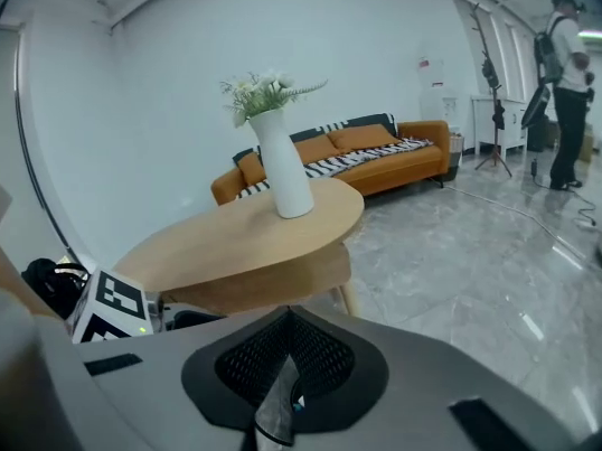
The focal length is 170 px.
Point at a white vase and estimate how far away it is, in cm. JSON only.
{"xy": [288, 179], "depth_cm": 35.1}
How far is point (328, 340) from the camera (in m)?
0.072
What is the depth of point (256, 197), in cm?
64.5
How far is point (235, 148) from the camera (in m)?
1.407
